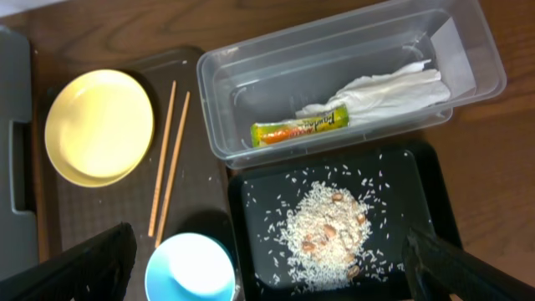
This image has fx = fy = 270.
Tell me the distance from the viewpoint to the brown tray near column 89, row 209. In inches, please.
16.6
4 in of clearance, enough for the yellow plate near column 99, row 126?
No
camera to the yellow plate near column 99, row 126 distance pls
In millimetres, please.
440
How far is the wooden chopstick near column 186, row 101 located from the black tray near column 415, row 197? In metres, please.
0.357
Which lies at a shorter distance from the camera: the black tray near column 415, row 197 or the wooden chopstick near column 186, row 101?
black tray
